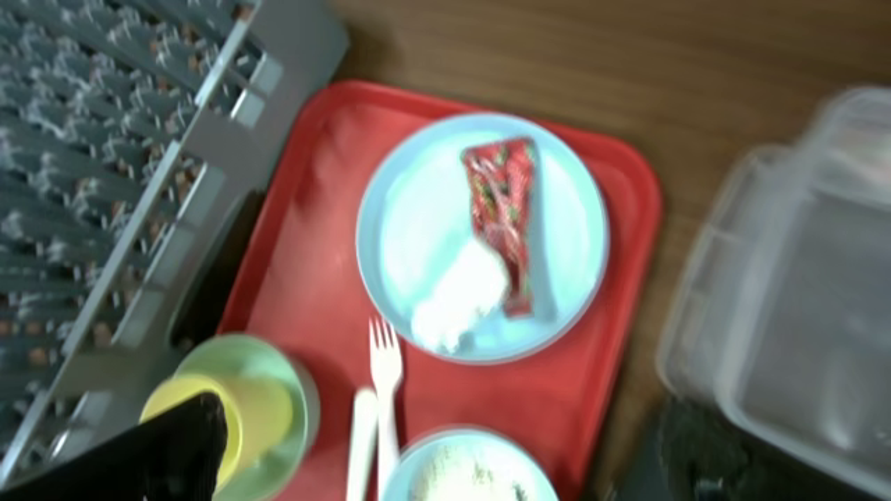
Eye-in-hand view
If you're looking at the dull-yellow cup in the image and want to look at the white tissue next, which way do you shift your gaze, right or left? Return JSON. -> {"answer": "right"}
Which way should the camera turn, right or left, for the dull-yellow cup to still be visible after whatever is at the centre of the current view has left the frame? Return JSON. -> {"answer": "left"}
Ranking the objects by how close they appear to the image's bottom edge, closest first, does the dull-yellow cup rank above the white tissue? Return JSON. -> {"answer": "yes"}
